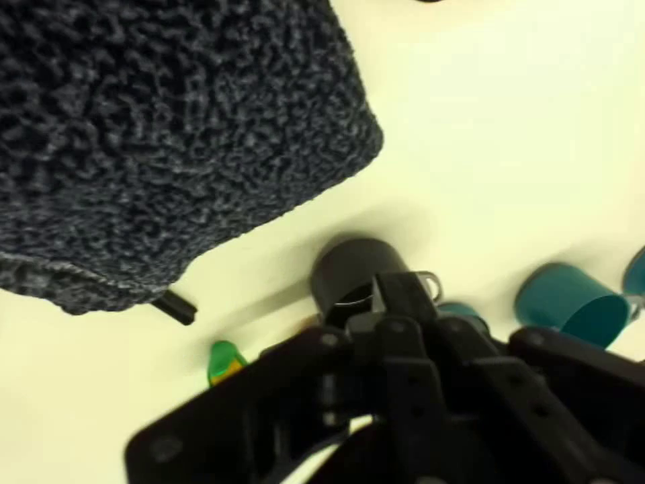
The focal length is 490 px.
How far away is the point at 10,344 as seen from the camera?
19.33 inches

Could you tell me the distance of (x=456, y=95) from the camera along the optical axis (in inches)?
19.48

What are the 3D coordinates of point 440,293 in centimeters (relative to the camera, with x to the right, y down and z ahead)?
(14.5, 6.4, 61.5)

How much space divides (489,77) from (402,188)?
137 millimetres

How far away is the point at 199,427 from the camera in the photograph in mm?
90

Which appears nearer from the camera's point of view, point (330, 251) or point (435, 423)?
point (435, 423)

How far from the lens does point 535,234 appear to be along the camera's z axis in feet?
2.072

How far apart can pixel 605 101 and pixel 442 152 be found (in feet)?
0.640

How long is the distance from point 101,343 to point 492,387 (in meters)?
0.511

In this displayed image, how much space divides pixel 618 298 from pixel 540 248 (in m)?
0.111

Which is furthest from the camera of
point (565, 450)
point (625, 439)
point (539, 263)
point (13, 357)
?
point (539, 263)

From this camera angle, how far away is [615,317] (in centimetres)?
64.9

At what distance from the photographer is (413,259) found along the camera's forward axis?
1.928 feet

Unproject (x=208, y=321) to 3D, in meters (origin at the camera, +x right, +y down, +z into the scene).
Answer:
(-0.128, 0.090, 0.550)

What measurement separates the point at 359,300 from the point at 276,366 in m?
0.413

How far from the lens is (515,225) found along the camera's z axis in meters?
0.613

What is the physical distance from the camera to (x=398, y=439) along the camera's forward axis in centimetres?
8.0

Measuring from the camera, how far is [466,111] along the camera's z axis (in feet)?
1.668

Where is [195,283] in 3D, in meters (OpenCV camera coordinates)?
(-0.135, 0.044, 0.518)

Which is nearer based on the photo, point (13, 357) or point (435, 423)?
point (435, 423)

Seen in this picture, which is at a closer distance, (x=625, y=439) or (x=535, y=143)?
(x=625, y=439)

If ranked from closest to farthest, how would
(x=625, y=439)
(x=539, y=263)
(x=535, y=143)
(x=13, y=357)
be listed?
1. (x=625, y=439)
2. (x=13, y=357)
3. (x=535, y=143)
4. (x=539, y=263)

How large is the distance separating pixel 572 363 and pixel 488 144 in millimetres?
461
